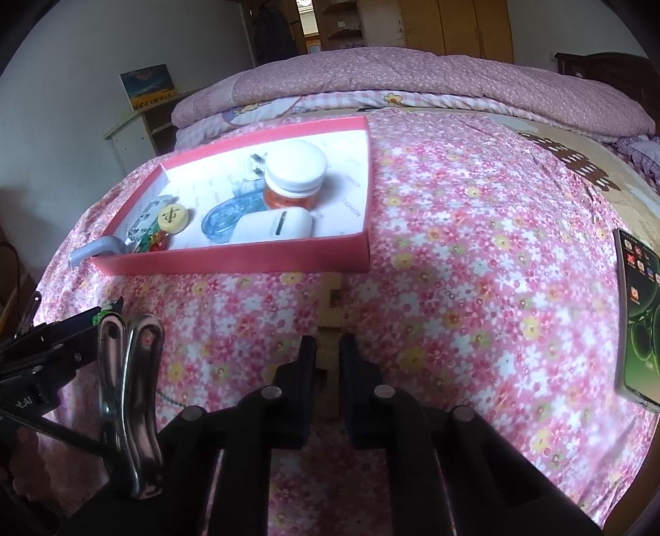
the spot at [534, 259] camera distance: 12.9 cm
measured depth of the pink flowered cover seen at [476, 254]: 14.2 cm
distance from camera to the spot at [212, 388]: 12.0 cm
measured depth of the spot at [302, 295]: 14.8 cm
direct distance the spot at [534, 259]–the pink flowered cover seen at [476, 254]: 4.4 cm
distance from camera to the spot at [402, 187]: 19.8 cm
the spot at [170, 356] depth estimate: 13.5 cm
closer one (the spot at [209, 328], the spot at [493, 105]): the spot at [209, 328]
